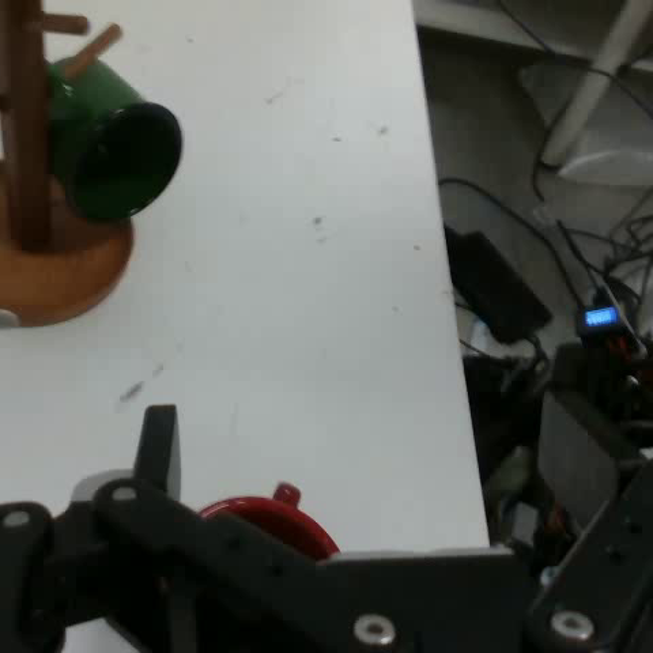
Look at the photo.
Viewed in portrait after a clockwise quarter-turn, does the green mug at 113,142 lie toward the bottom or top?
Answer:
Top.
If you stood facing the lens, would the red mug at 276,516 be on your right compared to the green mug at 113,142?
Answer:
No.
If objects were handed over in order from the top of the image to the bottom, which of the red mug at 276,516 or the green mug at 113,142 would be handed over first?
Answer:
The green mug.
